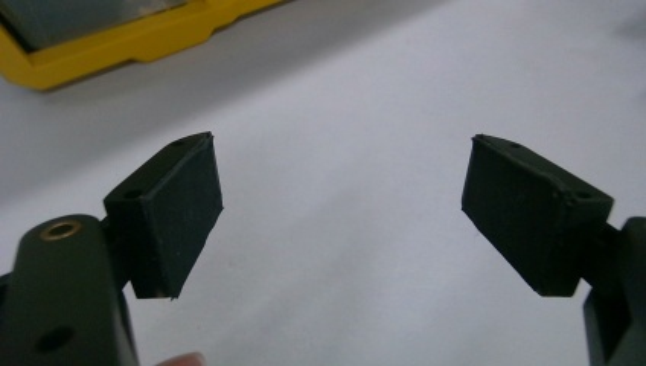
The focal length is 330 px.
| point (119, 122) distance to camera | 8.4 inches |
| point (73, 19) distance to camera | 8.1 inches |
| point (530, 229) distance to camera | 3.2 inches |
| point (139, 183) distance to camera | 3.0 inches |
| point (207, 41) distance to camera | 10.3 inches |
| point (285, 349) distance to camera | 6.0 inches |
